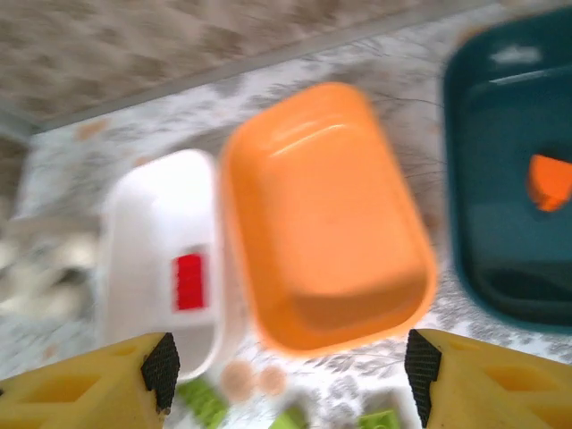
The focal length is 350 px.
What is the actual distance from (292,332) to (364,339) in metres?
0.09

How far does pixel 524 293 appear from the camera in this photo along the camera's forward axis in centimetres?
28.2

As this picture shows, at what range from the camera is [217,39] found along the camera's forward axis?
48.3 cm

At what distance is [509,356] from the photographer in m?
0.07

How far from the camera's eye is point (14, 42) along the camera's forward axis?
19.91 inches

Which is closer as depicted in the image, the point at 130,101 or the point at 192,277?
the point at 192,277

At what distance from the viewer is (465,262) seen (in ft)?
0.96

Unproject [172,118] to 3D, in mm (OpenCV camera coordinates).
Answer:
(-176, -144, 524)

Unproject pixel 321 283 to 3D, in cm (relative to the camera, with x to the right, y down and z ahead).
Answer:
(3.3, 7.1, 35.5)

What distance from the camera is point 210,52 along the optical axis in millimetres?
507

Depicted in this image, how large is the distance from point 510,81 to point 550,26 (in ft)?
0.18

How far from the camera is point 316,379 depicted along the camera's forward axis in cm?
33.5

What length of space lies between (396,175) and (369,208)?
7.1 centimetres

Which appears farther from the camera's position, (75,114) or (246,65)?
(75,114)

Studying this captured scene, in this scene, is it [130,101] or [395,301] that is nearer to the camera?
[395,301]

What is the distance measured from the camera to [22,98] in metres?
0.64

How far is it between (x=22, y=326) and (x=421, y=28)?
2.307 feet
